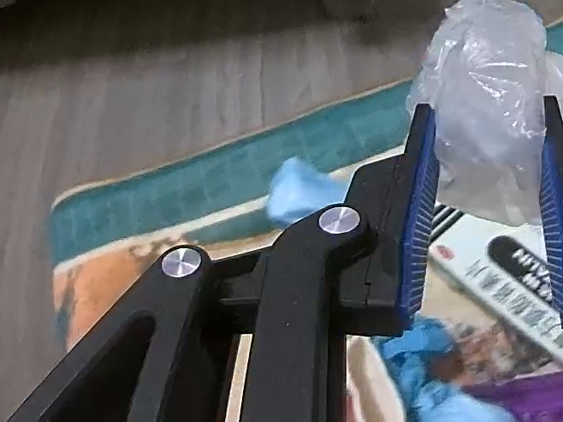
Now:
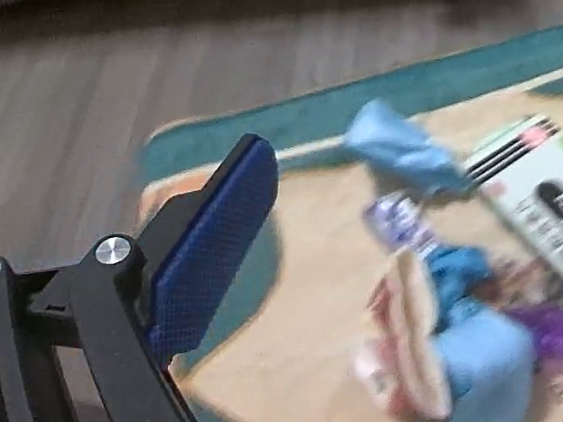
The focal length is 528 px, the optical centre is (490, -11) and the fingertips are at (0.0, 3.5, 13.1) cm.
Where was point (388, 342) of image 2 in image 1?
out of view
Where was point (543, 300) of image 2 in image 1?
[512, 366]
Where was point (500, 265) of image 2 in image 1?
[460, 334]
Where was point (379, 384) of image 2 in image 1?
out of view
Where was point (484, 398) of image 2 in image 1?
out of view
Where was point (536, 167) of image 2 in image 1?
[485, 222]
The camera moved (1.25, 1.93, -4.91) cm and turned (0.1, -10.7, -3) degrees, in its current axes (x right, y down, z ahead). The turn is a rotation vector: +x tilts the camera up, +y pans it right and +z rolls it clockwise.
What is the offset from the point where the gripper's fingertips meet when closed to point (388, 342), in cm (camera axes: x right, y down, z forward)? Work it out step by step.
Same point in image 1: out of view, so can't triangulate
Depth by eye ≈ 21.8 cm
Right of the camera ≈ -5.1 cm
Down from the camera ≈ 17.7 cm
Offset = (right, down, depth) − fingertips = (-5.1, 17.7, 21.8) − (0.0, 3.5, 13.1) = (-5.1, 14.2, 8.7) cm
Between the fingers? no
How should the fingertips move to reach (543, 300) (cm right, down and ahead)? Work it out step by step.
Same point in image 1: (512, 366)
Lens distortion: too large to triangulate
Depth by eye ≈ 27.8 cm
Right of the camera ≈ 3.2 cm
Down from the camera ≈ 18.8 cm
Offset = (right, down, depth) − fingertips = (3.2, 18.8, 27.8) − (0.0, 3.5, 13.1) = (3.2, 15.3, 14.7) cm
Between the fingers? no
